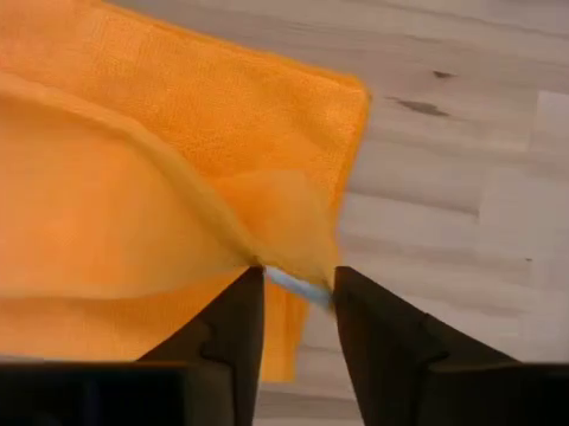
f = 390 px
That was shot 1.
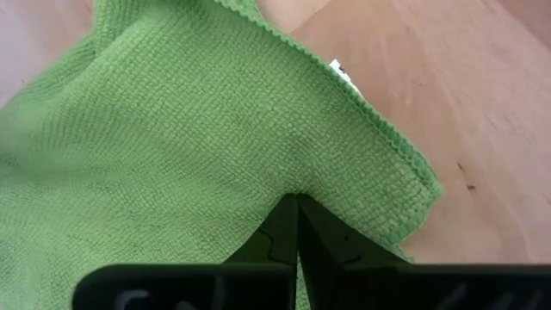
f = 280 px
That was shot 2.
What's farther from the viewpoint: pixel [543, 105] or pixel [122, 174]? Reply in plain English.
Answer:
When pixel [543, 105] and pixel [122, 174] are compared by camera distance, the farther is pixel [122, 174].
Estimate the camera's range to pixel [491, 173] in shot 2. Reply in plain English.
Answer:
In camera coordinates, pixel [491, 173] in shot 2 has a depth of 9.4 cm.
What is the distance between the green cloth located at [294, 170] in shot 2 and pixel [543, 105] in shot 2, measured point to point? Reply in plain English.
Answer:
The segment joining the green cloth located at [294, 170] in shot 2 and pixel [543, 105] in shot 2 has a length of 8.4 cm.
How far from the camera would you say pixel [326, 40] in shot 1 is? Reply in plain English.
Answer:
The depth at pixel [326, 40] in shot 1 is 20.2 cm.
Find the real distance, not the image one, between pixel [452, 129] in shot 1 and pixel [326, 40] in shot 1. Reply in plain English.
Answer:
A string stretched from pixel [452, 129] in shot 1 to pixel [326, 40] in shot 1 would measure 8.3 cm.
